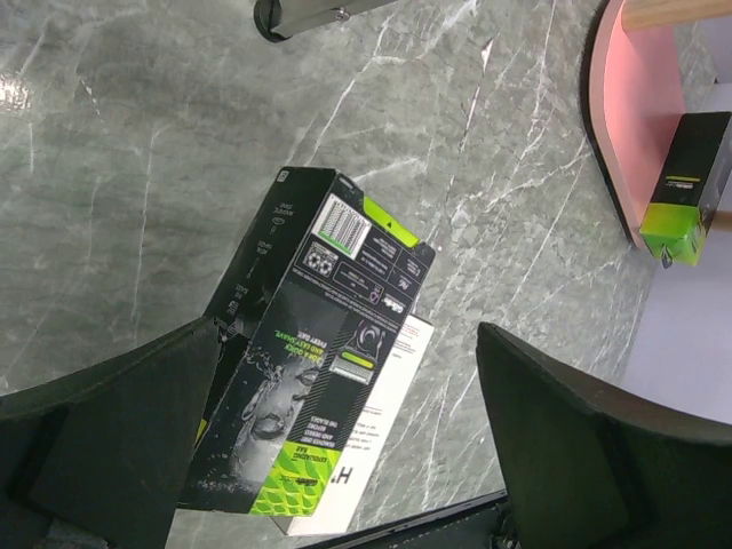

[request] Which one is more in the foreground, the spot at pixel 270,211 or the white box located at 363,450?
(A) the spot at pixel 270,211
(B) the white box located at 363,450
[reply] A
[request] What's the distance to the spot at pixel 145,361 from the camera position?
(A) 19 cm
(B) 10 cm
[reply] B
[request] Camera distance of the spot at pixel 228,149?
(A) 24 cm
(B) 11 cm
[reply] A
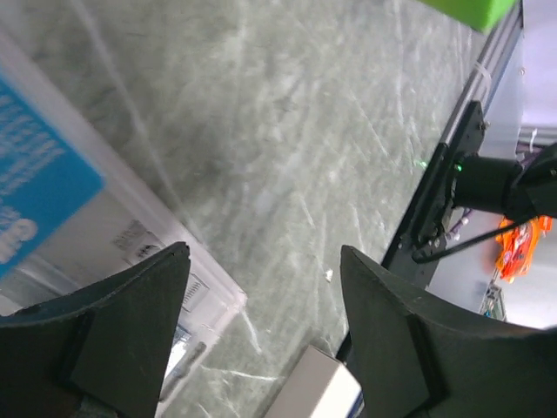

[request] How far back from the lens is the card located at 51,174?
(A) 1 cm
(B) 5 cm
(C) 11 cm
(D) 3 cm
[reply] C
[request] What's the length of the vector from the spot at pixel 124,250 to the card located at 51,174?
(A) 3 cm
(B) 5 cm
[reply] B
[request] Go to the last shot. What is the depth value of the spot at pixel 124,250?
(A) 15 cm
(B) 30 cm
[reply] A
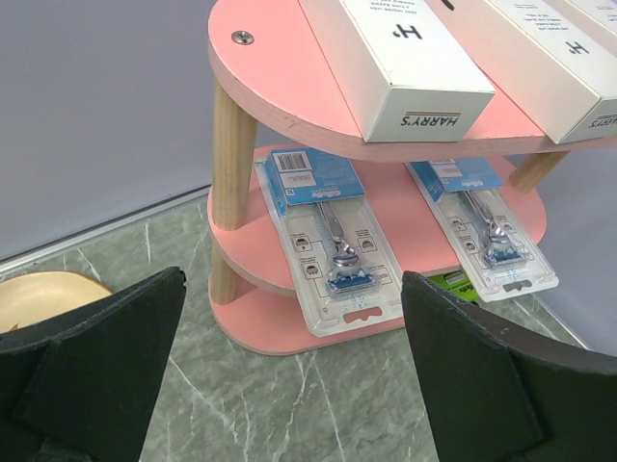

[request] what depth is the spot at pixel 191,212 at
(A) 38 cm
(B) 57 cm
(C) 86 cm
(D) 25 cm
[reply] B
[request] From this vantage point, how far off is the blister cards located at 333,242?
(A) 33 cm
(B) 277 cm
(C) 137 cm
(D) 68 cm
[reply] A
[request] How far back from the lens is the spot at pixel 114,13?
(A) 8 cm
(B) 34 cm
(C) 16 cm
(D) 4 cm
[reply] B
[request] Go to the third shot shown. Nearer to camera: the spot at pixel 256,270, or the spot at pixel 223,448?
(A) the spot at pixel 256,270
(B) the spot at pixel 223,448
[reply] A
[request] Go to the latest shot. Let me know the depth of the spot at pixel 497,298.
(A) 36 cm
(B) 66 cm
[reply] A
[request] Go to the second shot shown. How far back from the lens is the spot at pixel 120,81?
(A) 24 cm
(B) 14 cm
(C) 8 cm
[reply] B
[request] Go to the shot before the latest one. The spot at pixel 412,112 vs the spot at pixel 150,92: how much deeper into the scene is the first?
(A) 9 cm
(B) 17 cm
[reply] B
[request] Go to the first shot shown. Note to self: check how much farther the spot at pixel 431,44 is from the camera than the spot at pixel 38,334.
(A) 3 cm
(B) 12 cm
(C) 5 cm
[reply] B
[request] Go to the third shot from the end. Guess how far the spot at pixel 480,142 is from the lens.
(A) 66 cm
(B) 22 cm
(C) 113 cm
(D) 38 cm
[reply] D
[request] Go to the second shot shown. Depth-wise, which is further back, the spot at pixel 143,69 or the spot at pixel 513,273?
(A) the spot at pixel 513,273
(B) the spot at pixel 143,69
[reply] A
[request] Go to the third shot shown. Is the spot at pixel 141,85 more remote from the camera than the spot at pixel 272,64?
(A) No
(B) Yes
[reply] B
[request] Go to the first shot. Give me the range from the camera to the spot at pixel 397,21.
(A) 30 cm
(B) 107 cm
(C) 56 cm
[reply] A
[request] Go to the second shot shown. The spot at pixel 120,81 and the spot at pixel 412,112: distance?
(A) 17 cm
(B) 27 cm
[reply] B
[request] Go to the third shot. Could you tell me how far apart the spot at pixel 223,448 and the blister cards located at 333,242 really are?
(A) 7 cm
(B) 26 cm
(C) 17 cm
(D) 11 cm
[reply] B
